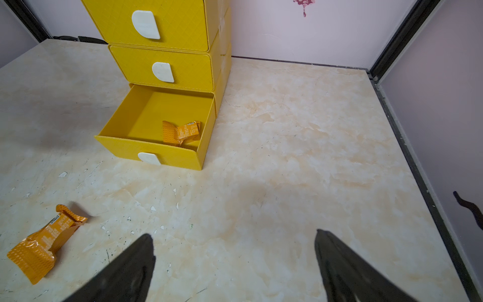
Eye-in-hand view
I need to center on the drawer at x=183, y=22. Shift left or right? left
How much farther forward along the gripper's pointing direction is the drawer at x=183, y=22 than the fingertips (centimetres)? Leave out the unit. 22.8
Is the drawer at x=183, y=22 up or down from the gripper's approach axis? up
